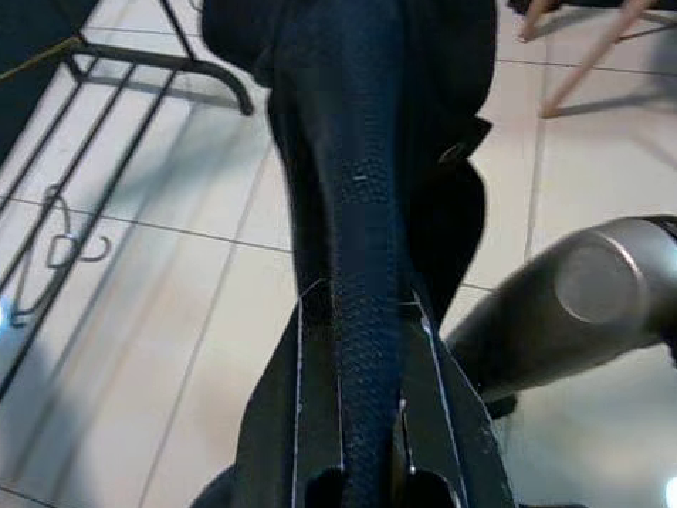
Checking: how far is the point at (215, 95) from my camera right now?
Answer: The camera is 1346 millimeters from the point at (215, 95).
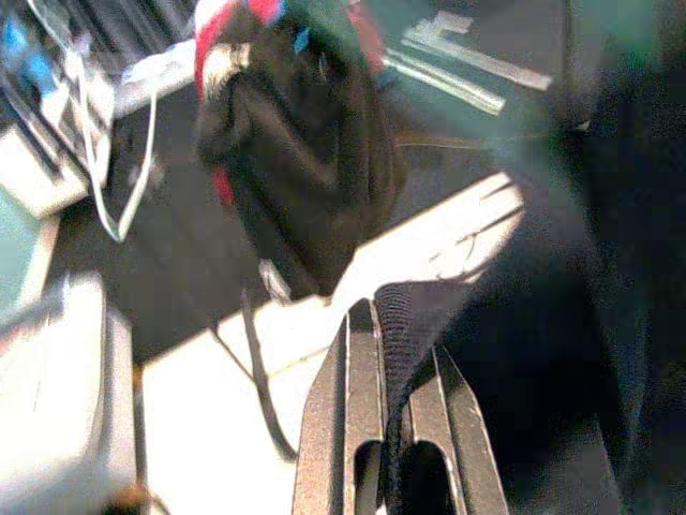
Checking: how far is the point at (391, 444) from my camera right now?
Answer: The camera is 66 millimeters from the point at (391, 444).
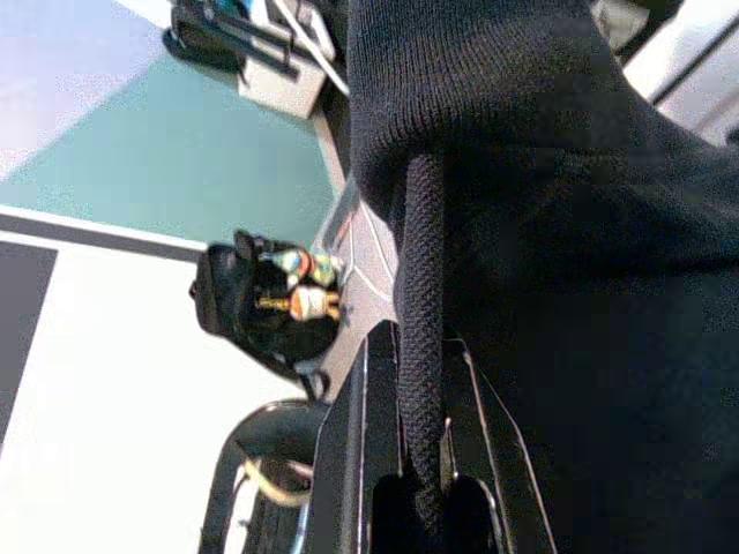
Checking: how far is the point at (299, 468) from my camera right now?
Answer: The camera is 715 millimeters from the point at (299, 468).
